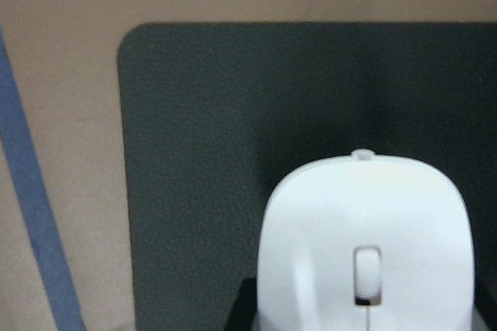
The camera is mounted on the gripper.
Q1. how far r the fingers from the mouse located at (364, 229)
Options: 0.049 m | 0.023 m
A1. 0.049 m

